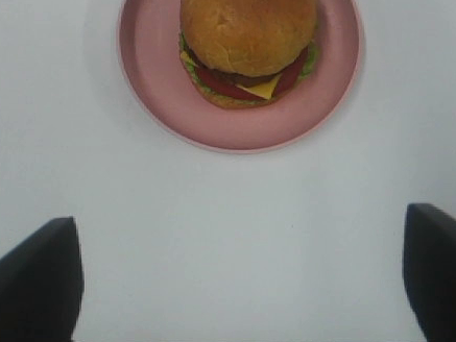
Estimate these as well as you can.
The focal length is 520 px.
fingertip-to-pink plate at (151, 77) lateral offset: Left by 0.068 meters
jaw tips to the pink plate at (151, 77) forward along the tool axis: 0.331 meters
